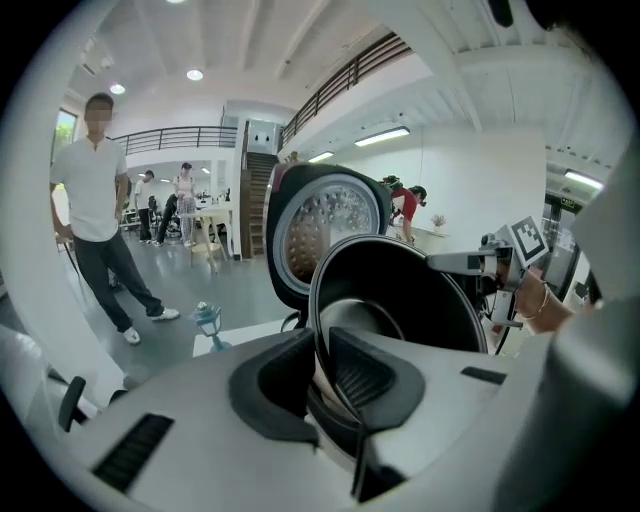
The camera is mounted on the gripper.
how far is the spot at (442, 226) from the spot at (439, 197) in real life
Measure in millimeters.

Around 487 millimeters

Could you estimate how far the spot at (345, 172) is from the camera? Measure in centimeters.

Around 21.5 centimeters

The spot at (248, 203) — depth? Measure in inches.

Around 78.4 inches

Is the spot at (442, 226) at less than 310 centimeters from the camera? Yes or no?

Yes

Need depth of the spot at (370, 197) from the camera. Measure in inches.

Around 10.6 inches

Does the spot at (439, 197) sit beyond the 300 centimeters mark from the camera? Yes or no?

No

